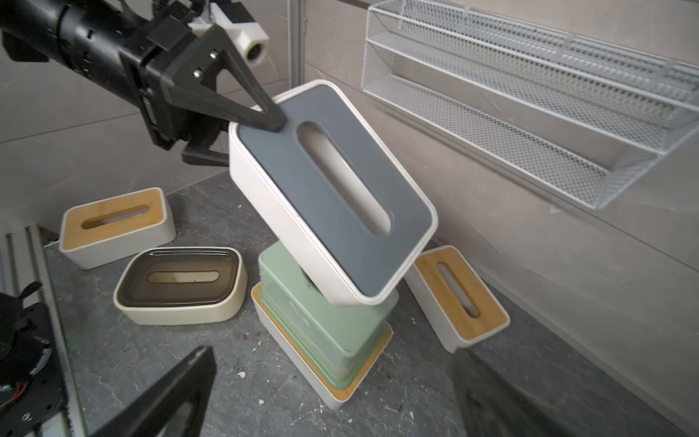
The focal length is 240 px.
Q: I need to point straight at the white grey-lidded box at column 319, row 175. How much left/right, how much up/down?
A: I'd say 1.6 centimeters to the left and 2.8 centimeters up.
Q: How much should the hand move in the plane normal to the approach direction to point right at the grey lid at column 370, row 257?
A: The in-plane displacement from the gripper axis to the grey lid at column 370, row 257 amounts to 2.5 centimeters to the right and 2.5 centimeters down.
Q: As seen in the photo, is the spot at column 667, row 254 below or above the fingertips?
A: The spot at column 667, row 254 appears above the fingertips in the photo.
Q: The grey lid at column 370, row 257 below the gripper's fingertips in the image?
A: No.
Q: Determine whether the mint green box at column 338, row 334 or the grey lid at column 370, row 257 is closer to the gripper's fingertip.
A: Pretty sure it's the grey lid.
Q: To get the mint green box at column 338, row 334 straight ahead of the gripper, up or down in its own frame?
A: To aim directly at the mint green box at column 338, row 334, the end effector must shift, in its own frame, down.
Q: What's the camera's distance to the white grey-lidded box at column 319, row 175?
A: The camera is 20.0 centimeters from the white grey-lidded box at column 319, row 175.
